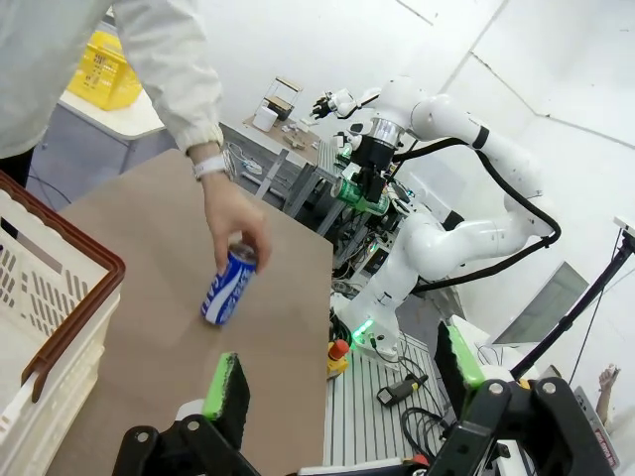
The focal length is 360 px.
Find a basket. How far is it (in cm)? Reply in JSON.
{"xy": [61, 278], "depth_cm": 29.9}
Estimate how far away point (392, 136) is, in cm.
77.4
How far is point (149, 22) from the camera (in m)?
0.40
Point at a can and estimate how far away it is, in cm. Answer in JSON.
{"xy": [228, 287], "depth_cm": 53.2}
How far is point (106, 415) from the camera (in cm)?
34.9
